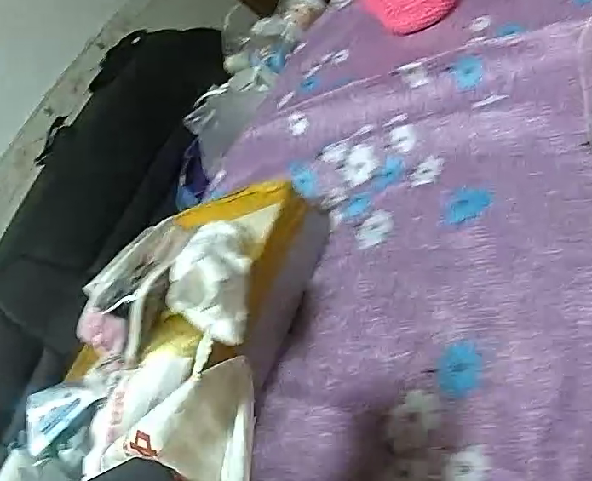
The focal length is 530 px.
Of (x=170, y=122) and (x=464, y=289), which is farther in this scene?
(x=170, y=122)

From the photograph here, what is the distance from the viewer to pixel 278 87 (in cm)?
59.4

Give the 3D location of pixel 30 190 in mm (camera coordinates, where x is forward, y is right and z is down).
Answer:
(1339, -727, -174)

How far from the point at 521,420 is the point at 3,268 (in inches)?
50.34

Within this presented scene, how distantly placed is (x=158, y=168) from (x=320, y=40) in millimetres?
827

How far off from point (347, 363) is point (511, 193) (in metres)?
0.122

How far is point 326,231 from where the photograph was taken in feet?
1.118

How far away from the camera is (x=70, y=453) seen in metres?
0.306

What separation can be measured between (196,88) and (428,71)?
1.154 meters

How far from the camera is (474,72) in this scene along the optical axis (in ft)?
1.114

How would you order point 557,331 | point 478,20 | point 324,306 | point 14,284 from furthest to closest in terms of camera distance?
1. point 14,284
2. point 478,20
3. point 324,306
4. point 557,331

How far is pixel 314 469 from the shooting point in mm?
227

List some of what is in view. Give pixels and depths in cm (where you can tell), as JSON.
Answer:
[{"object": "black sofa", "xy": [80, 186], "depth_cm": 126.1}, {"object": "yellow box", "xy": [276, 210]}]

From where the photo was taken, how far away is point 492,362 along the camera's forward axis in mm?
201

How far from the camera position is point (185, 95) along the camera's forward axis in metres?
1.416

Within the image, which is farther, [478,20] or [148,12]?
[148,12]

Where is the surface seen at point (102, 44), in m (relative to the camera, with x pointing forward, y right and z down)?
(1.526, -0.577, -0.661)

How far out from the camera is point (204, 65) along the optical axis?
1.467 metres
